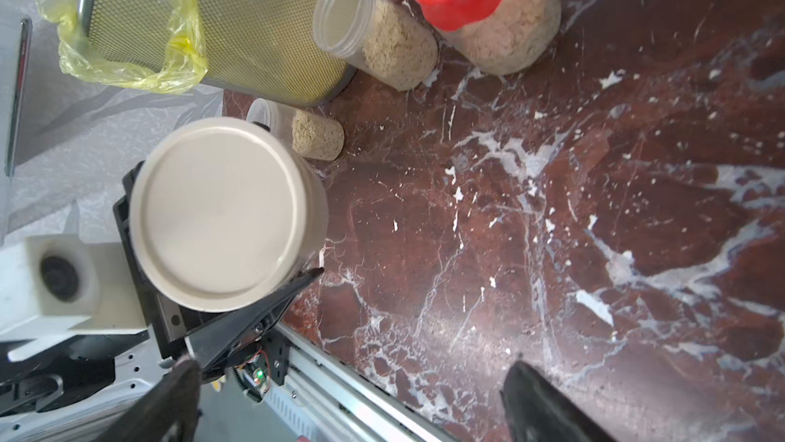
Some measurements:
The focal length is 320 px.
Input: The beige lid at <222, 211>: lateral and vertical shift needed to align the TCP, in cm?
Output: 5.7 cm to the left / 1.8 cm up
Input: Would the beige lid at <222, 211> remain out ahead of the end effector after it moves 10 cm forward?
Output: no
